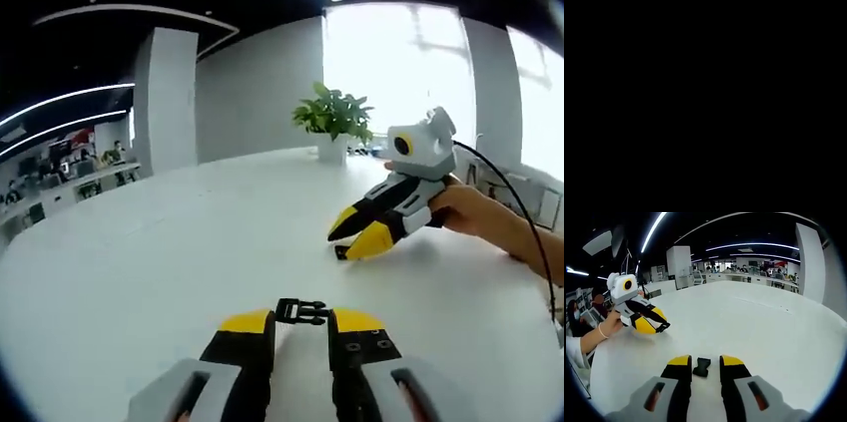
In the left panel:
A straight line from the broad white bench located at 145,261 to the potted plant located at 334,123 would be 84.3cm long.
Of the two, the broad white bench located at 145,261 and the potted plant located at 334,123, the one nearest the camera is the broad white bench.
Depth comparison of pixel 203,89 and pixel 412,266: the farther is pixel 203,89.
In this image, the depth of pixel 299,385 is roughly 9.1cm.
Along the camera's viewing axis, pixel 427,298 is 14.1cm out.
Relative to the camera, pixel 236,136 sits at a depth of 310.3cm.
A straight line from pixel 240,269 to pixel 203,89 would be 403.8cm long.
